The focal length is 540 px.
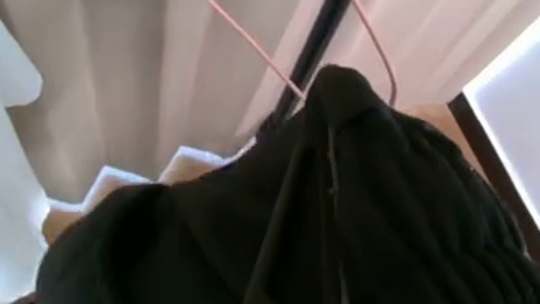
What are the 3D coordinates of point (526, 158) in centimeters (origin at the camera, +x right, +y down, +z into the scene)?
(74.4, 1.8, 150.8)

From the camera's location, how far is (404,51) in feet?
4.18

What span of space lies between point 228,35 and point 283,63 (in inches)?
6.23

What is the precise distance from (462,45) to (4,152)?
1134mm

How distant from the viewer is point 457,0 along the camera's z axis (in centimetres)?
111.9

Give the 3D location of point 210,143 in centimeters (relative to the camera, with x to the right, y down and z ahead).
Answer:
(-14.8, -2.0, 136.8)

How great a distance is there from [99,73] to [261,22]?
290mm

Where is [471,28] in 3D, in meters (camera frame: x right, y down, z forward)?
(0.490, -0.300, 1.278)

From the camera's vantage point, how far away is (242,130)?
1345mm

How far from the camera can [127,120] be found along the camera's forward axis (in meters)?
1.13

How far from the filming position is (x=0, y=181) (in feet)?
1.90

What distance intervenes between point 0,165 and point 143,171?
820 millimetres

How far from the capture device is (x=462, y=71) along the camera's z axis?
1.54m

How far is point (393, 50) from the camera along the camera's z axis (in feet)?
4.06

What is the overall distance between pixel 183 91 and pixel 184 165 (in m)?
0.37

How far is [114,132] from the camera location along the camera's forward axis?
3.808 ft

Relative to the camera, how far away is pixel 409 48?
1262 mm

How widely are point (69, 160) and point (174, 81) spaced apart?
271mm
